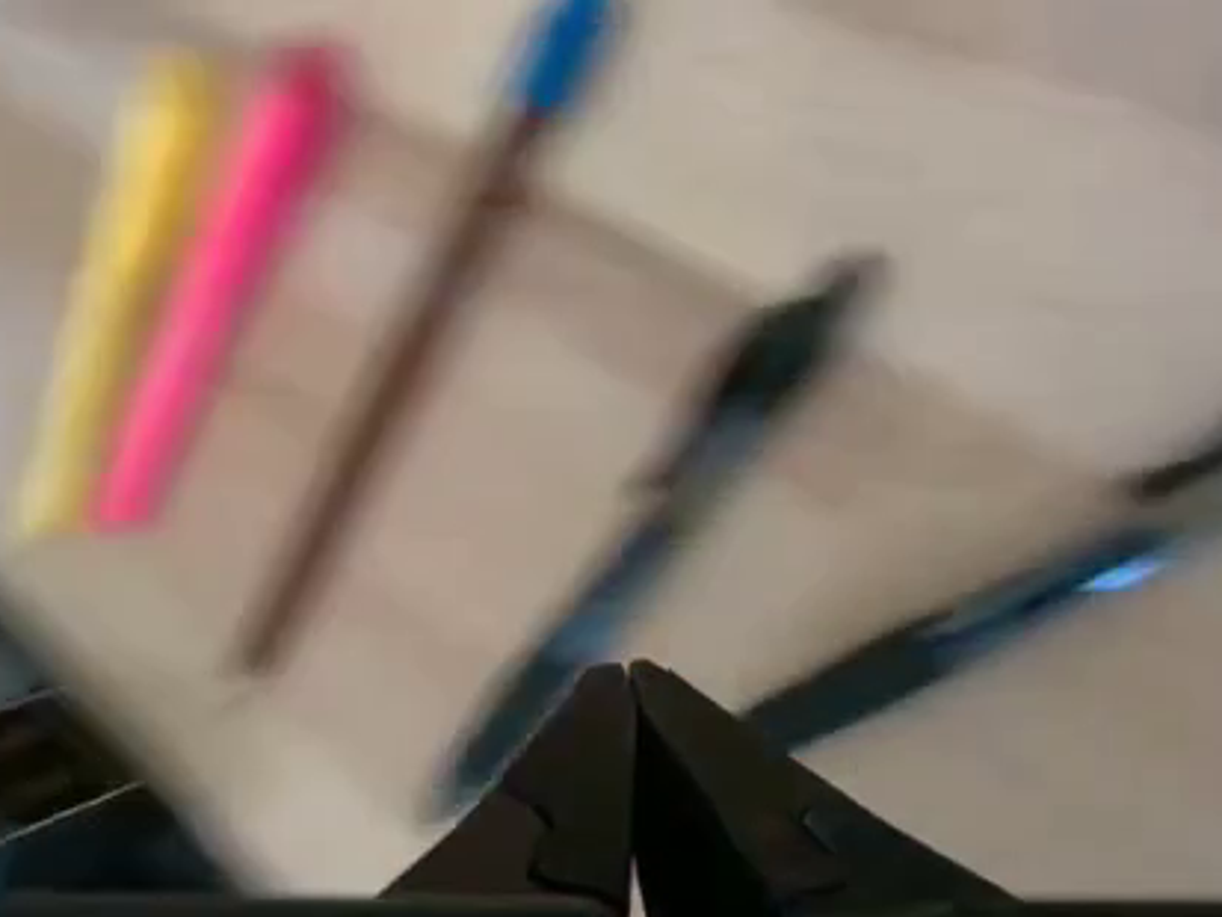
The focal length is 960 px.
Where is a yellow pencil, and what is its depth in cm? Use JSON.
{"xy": [143, 208], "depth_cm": 23.5}
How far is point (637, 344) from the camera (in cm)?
17.9
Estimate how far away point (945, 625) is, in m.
0.152
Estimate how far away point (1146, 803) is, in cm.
14.1
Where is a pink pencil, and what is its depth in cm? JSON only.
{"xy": [294, 116], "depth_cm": 20.9}
